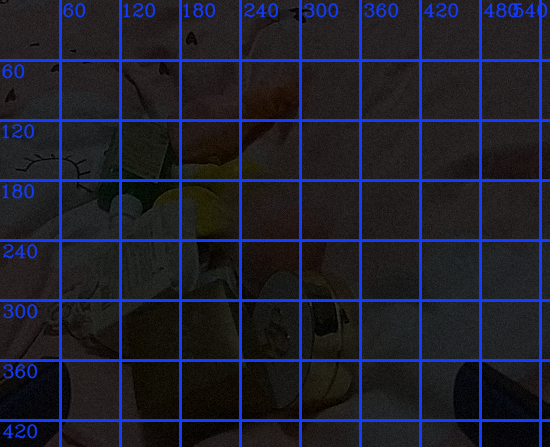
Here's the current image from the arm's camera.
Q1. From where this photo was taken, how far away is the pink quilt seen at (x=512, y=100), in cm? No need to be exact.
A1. 32

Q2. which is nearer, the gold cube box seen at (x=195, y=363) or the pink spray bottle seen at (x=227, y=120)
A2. gold cube box

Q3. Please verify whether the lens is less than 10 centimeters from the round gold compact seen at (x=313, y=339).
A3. no

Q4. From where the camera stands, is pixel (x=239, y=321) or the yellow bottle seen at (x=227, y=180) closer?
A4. pixel (x=239, y=321)

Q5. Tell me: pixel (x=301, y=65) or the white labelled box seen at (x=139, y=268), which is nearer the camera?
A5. white labelled box seen at (x=139, y=268)

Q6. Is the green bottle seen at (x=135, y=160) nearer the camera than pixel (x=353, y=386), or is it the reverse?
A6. pixel (x=353, y=386)

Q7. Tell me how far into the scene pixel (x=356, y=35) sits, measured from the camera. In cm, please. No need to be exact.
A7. 42

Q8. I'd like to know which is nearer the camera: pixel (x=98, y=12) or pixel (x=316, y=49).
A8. pixel (x=316, y=49)

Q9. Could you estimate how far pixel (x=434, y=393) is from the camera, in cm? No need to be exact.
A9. 23

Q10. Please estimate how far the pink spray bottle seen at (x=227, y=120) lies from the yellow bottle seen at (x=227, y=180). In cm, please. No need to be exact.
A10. 6

